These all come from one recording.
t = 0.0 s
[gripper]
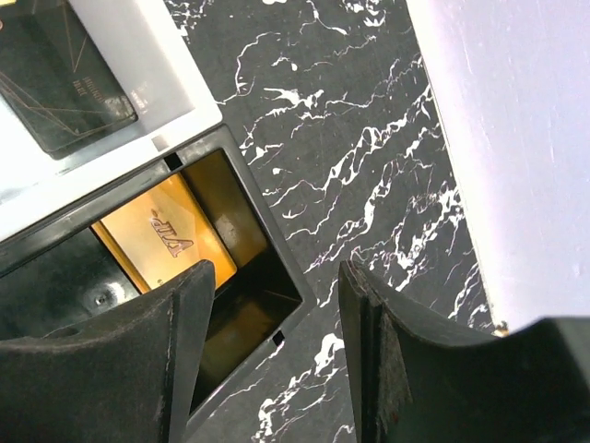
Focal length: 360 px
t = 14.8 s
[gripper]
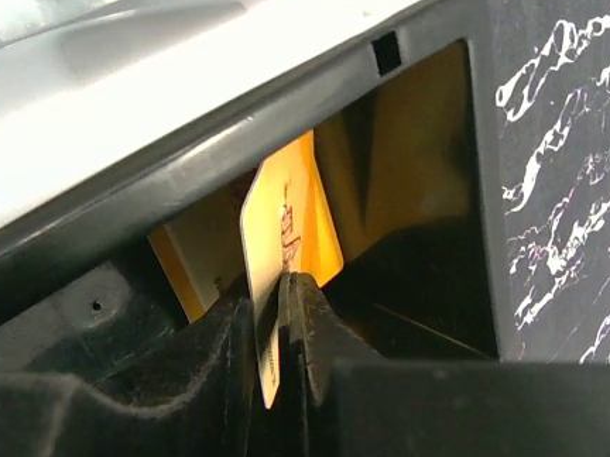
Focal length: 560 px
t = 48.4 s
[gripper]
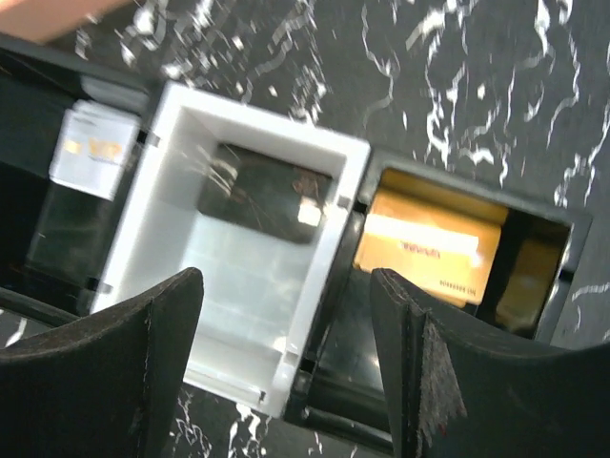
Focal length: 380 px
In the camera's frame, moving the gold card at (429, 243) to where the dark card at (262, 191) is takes 11 cm to the left, 4 cm up and 3 cm forward.
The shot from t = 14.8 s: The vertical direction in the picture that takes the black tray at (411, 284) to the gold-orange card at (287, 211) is up.
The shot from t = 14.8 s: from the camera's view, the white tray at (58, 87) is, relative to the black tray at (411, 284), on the left.
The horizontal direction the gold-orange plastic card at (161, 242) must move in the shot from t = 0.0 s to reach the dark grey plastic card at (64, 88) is left.
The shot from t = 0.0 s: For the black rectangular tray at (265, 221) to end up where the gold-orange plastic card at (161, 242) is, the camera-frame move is 7 cm to the left, 1 cm down and 2 cm forward.
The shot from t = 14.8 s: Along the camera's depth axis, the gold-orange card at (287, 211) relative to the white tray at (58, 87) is farther.
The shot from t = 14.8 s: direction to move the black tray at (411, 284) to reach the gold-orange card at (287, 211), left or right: left
